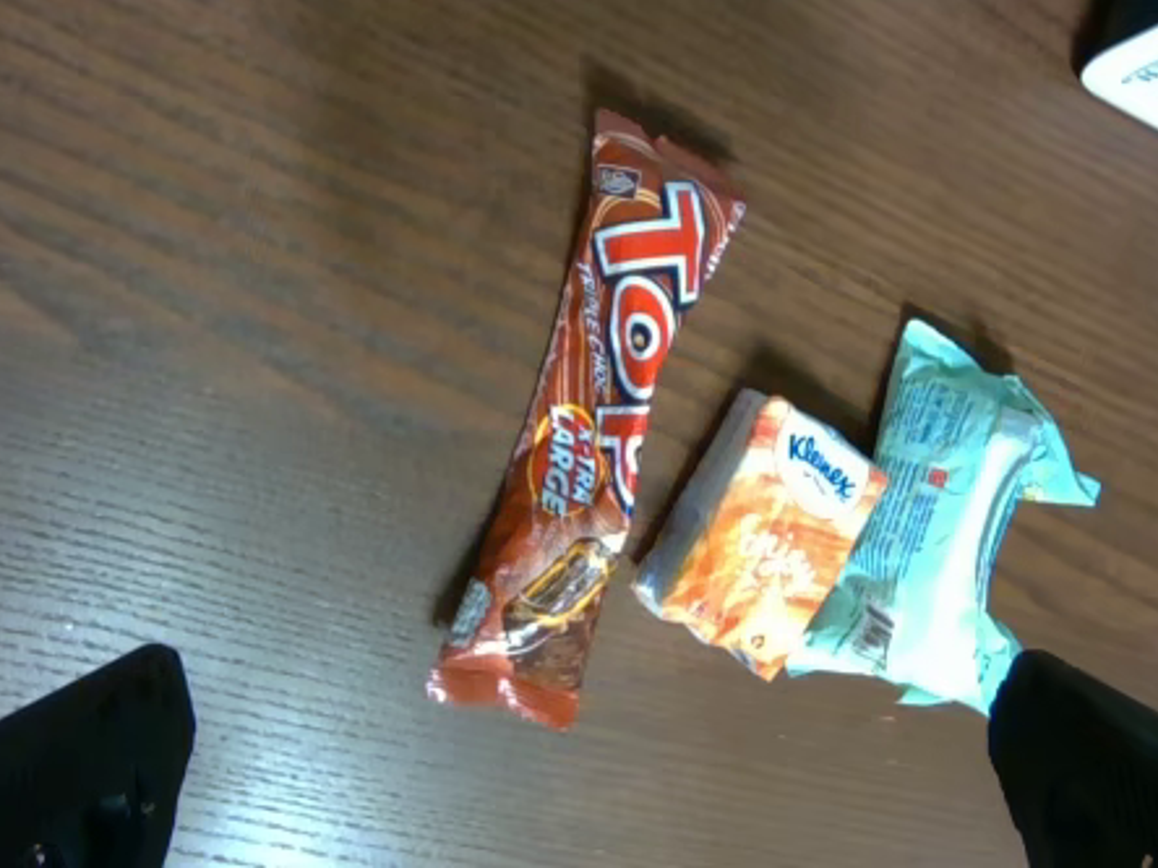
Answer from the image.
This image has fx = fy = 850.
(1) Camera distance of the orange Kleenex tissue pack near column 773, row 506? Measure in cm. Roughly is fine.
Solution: 25
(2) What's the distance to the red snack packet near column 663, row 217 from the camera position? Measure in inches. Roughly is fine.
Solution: 9
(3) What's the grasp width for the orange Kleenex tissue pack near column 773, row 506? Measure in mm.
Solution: 52
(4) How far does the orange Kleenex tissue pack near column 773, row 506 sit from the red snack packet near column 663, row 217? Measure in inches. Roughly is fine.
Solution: 3
